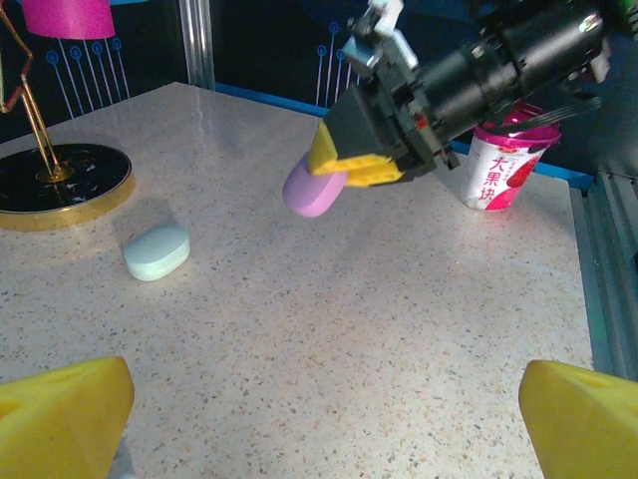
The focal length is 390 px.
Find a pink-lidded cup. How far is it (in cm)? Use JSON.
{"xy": [501, 160], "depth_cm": 41.5}
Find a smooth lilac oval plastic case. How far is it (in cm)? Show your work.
Position in the image: (309, 195)
Opposite edges: (288, 176), (335, 199)
Size in pixels = √((335 - 288)² + (199 - 176)²) = 52 px
Actual size ≈ 4.4 cm
Depth = focal length · actual size / size in pixels = 390 · 4.4 / 52 = 33.0 cm
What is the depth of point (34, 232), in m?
0.373
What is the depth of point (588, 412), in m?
0.071
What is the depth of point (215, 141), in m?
0.557
